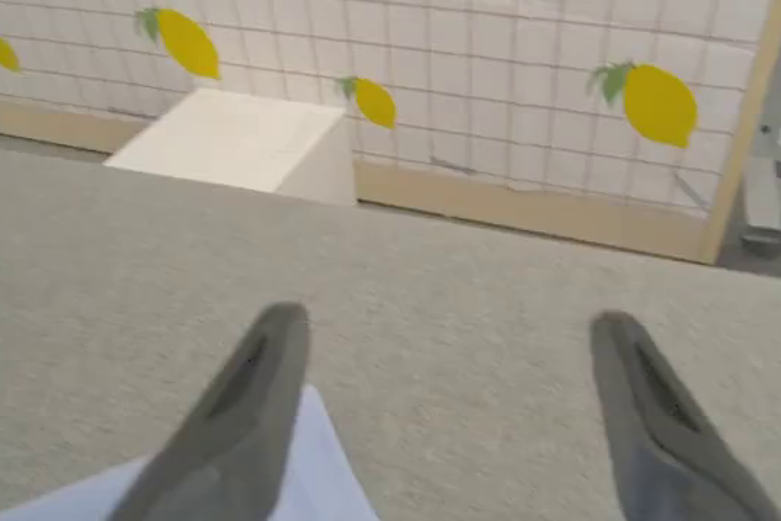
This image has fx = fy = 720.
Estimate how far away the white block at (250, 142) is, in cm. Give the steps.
Actual size ≈ 26.1 cm
Endpoints: (147, 127), (351, 158)
Apparent size = sqrt((351 - 147)^2 + (158 - 127)^2) = 206 px
Distance = focal length * actual size / apparent size = 720 * 26.1 / 206 = 91.2 cm
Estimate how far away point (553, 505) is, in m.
0.229
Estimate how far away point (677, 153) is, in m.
0.800
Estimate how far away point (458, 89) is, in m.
0.842
